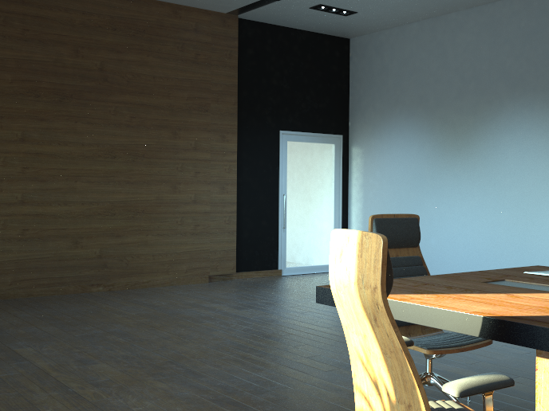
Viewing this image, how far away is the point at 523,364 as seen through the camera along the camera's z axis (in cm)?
508

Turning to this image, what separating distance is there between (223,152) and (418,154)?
9.03 ft

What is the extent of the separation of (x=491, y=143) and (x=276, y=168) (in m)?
3.17

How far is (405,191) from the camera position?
10.2m

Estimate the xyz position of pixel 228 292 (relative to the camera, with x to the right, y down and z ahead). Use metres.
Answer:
(-0.56, 1.08, 8.79)

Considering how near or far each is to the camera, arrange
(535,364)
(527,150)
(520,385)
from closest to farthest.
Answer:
(520,385) → (535,364) → (527,150)

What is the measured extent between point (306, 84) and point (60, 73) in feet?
12.2

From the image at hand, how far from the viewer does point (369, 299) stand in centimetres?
224

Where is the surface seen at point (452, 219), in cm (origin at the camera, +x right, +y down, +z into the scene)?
(241, 19, 945)

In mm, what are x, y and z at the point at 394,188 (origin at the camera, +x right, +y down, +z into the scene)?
(1779, -254, 10376)

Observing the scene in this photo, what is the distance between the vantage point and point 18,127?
27.3ft

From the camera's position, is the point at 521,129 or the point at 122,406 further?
the point at 521,129

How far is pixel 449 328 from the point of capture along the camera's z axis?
8.83ft

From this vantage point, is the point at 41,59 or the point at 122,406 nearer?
the point at 122,406

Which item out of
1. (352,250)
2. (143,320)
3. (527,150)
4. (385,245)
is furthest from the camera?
(527,150)

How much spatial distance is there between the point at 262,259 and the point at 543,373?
740 centimetres

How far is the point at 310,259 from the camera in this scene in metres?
10.9

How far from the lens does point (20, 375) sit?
4.88m

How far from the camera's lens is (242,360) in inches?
207

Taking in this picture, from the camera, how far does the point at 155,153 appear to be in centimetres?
927

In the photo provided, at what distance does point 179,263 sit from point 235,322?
2854 millimetres

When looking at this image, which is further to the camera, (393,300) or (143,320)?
(143,320)

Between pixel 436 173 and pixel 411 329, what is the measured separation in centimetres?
582
